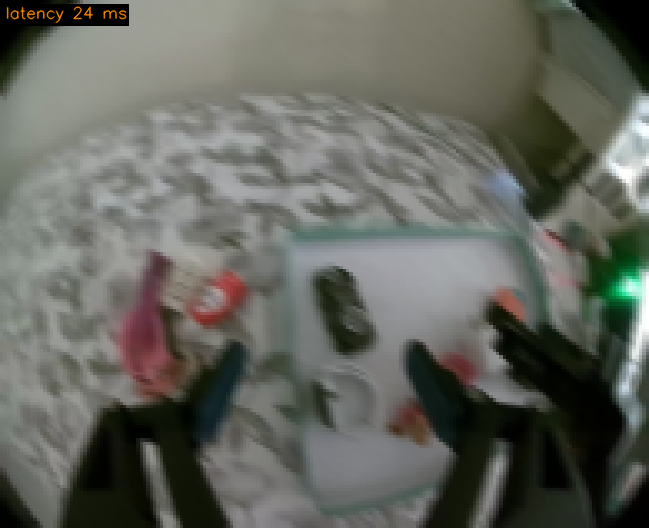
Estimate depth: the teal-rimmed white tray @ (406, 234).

About 8.9 inches.

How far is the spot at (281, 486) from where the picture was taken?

About 5.9 inches.

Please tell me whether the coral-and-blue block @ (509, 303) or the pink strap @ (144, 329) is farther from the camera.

The coral-and-blue block.

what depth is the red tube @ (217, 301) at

About 7.4 inches.

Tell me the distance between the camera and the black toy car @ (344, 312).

About 7.2 inches.

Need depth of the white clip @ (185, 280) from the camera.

About 7.4 inches.

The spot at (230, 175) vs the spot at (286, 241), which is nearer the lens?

The spot at (286, 241).

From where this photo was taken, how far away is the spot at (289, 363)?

About 7.6 inches.

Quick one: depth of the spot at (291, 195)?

About 10.1 inches.

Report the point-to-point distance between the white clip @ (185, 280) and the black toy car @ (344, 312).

About 5.3 inches.

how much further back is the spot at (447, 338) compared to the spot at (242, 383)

About 1.1 inches.

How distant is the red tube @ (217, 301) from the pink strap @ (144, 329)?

About 2.6 inches.

